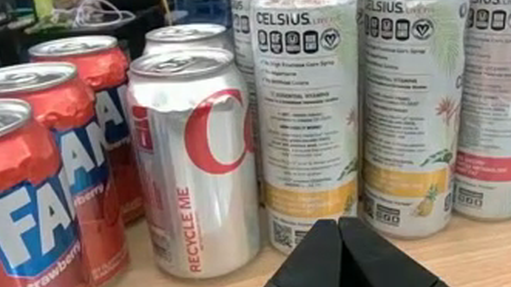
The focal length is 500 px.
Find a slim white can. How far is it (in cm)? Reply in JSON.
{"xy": [416, 0], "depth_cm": 25.0}
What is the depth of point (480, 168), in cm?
31.0
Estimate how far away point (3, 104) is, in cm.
20.2
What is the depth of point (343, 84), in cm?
26.8
